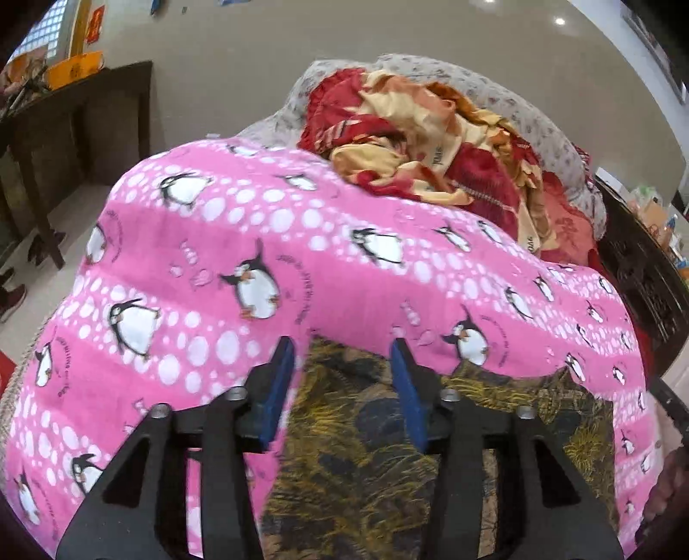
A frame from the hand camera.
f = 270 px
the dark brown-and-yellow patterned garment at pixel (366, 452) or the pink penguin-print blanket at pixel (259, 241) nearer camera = the dark brown-and-yellow patterned garment
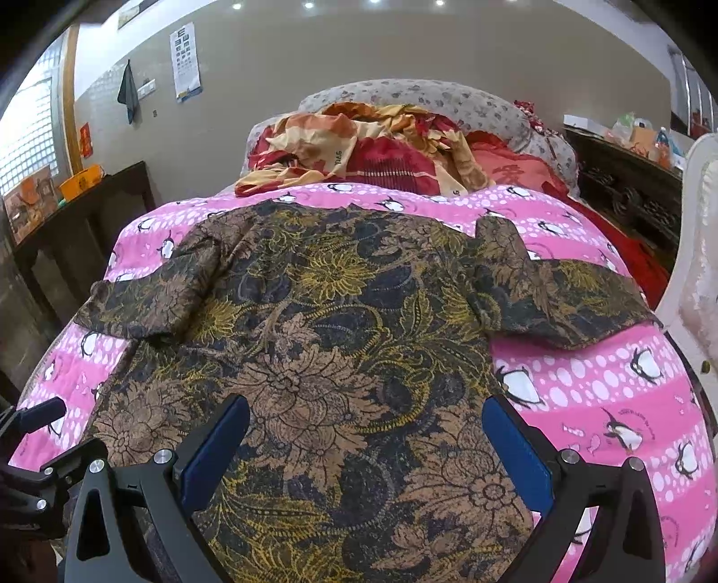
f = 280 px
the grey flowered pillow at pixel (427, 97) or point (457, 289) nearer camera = point (457, 289)
